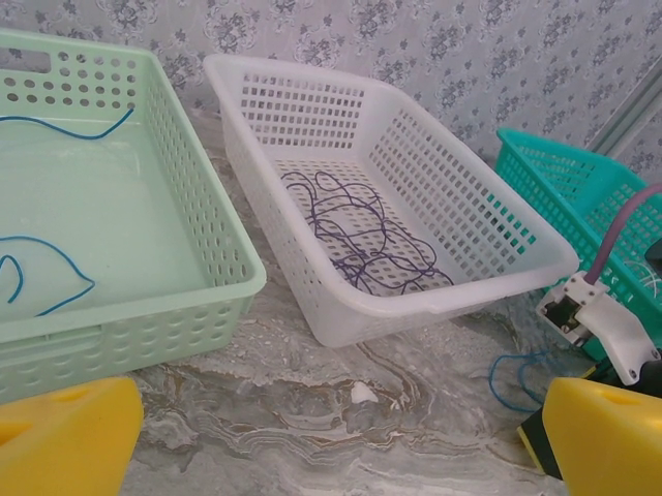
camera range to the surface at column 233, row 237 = 10.9 in
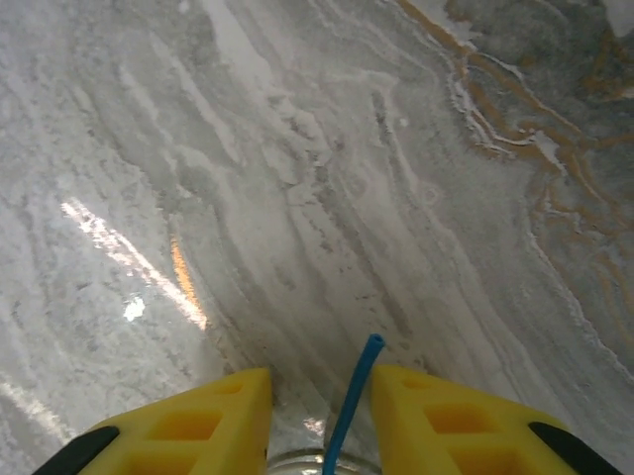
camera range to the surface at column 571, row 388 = 3.6 in
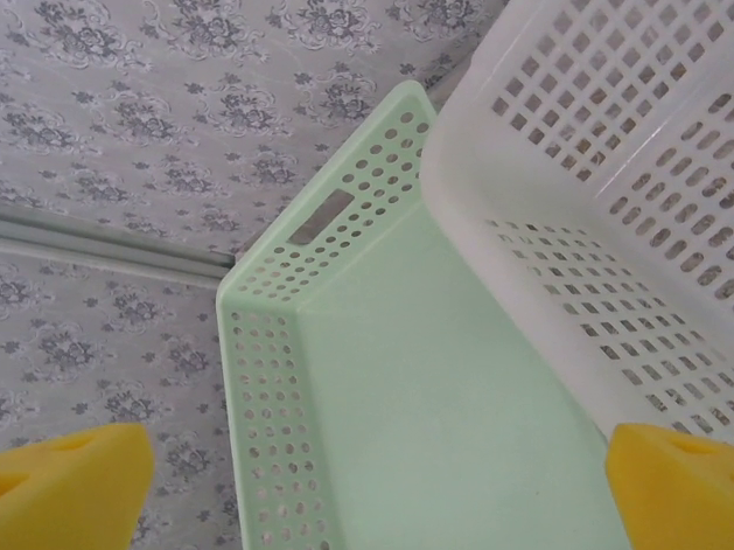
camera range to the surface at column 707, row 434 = 5.5 in
